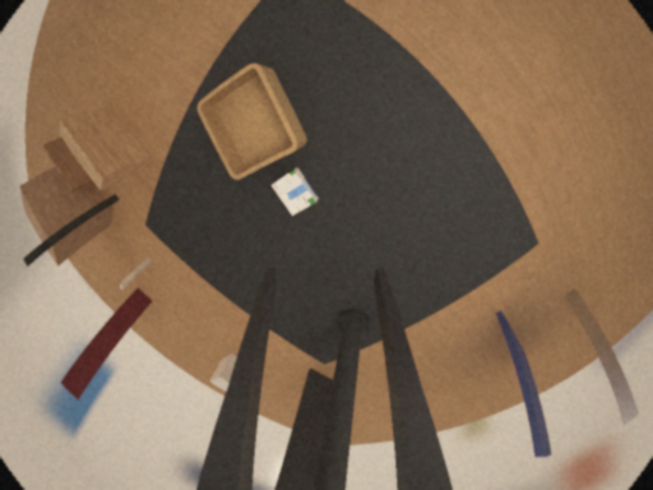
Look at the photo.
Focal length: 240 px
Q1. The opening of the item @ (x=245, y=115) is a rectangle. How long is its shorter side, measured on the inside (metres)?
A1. 0.13 meters

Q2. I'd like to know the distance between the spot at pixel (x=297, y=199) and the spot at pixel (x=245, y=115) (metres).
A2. 0.20 meters

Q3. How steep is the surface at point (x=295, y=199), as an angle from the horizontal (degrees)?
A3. 0 degrees

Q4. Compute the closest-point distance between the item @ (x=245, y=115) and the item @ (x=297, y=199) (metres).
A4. 0.03 meters

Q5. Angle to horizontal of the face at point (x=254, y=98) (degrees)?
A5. 0 degrees

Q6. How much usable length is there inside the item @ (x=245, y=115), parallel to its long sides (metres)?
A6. 0.16 meters

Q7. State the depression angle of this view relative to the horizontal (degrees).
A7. 56 degrees

